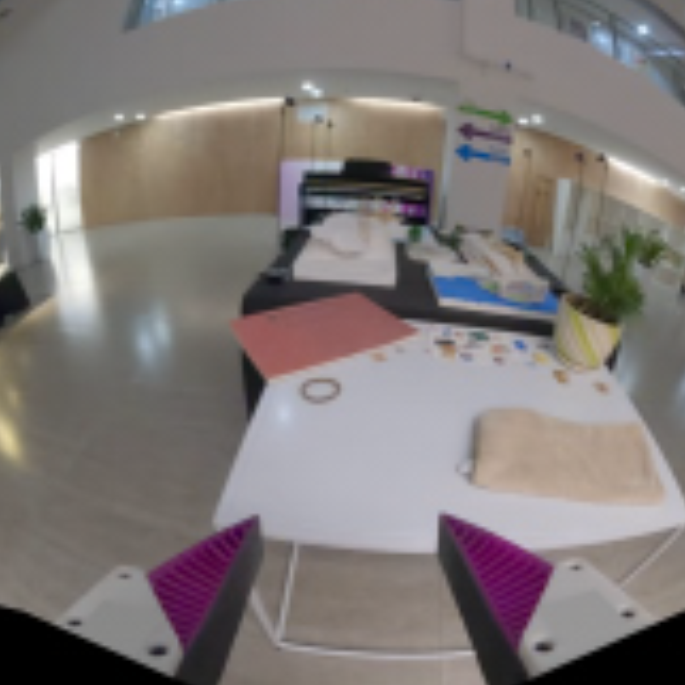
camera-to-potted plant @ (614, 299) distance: 0.658 m
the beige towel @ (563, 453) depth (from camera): 0.509 m
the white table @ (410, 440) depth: 0.558 m
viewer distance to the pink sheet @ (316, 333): 0.821 m
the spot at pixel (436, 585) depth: 1.040 m
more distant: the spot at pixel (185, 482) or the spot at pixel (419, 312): The spot at pixel (185, 482)
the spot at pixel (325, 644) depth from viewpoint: 0.853 m
